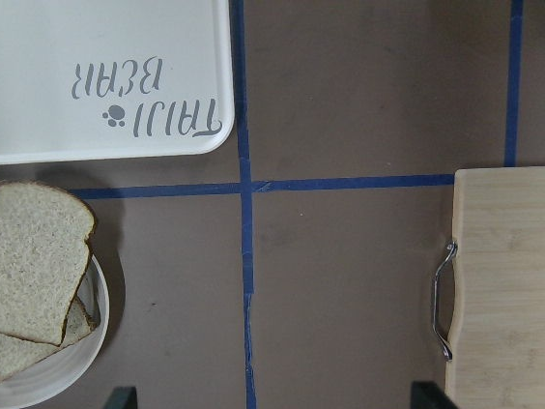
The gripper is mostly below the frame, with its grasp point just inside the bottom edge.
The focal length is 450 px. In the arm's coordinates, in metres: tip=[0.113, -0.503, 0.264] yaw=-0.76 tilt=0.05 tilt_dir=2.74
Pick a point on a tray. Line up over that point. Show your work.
Tray: pixel (37, 81)
Where the gripper would land: (264, 262)
Offset right in the image ~ -0.202 m
Offset up in the image ~ 0.170 m
Image right, in the arm's axes = (cos(yaw), sin(yaw)) = (cos(-0.76), sin(-0.76)) = (0.725, -0.689)
Image up, in the arm's axes = (-sin(yaw), cos(yaw)) = (0.689, 0.725)
Move = offset right * image right + offset up * image up = -0.202 * (0.725, -0.689) + 0.170 * (0.689, 0.725) = (-0.029, 0.262) m
New position = tip + move = (0.113, -0.503) + (-0.029, 0.262) = (0.084, -0.241) m
Length of the move = sqrt((-0.029)**2 + 0.262**2) = 0.264 m
Lined up before the move (within 0.02 m)? 0.264 >= 0.02, so no
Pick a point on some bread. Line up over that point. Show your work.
Bread: pixel (17, 266)
Where the gripper would land: (264, 262)
Offset right in the image ~ -0.214 m
Offset up in the image ~ 0.008 m
Image right, in the arm's axes = (cos(yaw), sin(yaw)) = (cos(-0.76), sin(-0.76)) = (0.725, -0.689)
Image up, in the arm's axes = (-sin(yaw), cos(yaw)) = (0.689, 0.725)
Move = offset right * image right + offset up * image up = -0.214 * (0.725, -0.689) + 0.008 * (0.689, 0.725) = (-0.150, 0.153) m
New position = tip + move = (0.113, -0.503) + (-0.150, 0.153) = (-0.037, -0.350) m
Length of the move = sqrt((-0.150)**2 + 0.153**2) = 0.214 m
Lined up before the move (within 0.02 m)? 0.214 >= 0.02, so no
